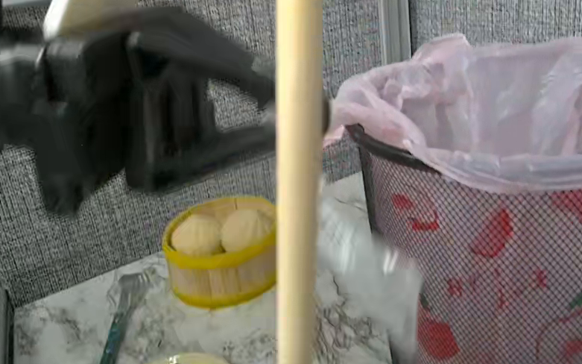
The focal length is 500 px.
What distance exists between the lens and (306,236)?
71 mm

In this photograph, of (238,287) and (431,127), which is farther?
(238,287)

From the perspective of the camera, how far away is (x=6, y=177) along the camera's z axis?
72.2cm

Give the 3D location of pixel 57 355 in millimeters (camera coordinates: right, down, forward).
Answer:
(-278, 189, 617)

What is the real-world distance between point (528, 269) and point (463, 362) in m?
0.091

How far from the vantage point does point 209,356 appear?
0.548 m

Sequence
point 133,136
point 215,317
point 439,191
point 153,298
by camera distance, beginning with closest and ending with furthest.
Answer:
point 133,136 → point 439,191 → point 215,317 → point 153,298

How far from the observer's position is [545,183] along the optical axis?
26.1cm

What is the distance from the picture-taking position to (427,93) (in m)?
0.437

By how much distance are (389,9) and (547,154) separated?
22.56 inches

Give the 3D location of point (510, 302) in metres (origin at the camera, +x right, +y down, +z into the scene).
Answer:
(0.139, 0.069, 0.325)

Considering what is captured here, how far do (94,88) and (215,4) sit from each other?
2.113 feet

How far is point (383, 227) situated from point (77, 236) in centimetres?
58.1

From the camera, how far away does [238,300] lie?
0.650 metres

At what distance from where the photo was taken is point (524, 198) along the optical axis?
288 millimetres

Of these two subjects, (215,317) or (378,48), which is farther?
(378,48)

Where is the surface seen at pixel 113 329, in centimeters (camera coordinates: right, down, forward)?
(-21.4, 16.2, 62.1)

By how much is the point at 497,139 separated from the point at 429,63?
88mm

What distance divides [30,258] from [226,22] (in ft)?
1.479

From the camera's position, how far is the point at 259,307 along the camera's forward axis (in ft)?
2.094

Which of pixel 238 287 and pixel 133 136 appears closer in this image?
pixel 133 136

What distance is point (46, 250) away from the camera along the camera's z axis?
776 mm

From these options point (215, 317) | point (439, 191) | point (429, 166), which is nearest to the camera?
point (429, 166)
